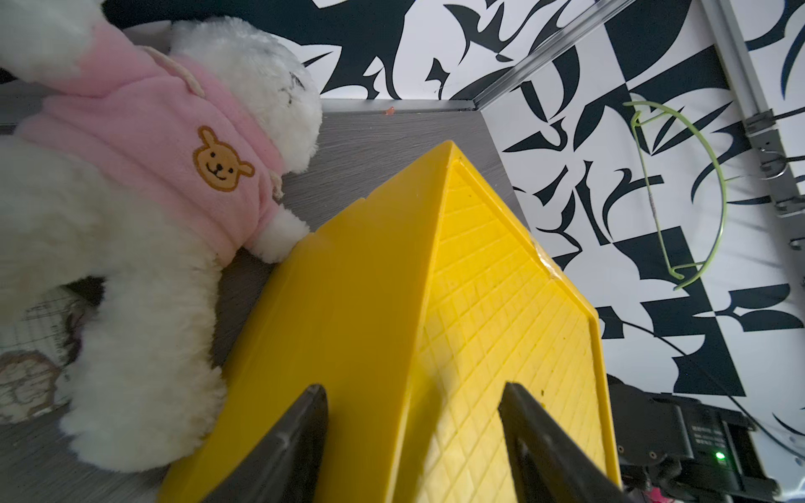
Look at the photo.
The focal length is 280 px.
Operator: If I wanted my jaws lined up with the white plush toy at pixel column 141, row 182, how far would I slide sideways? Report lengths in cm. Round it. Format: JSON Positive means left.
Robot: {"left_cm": 15}
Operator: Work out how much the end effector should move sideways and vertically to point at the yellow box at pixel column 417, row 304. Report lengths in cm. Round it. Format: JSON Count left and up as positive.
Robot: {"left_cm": 0, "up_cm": 3}
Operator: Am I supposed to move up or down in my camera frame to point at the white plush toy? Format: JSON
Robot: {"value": "up"}
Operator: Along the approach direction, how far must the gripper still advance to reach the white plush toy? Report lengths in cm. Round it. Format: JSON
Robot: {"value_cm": 9}
